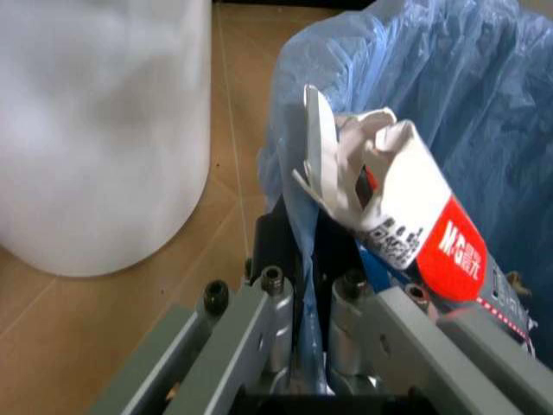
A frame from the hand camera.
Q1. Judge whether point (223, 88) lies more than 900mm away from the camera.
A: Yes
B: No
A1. B

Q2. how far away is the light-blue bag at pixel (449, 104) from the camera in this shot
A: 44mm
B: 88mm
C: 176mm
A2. C

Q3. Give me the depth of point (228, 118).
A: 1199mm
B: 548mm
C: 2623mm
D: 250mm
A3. B

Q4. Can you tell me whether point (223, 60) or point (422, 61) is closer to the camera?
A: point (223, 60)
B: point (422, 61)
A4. B

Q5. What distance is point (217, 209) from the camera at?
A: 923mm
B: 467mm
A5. B

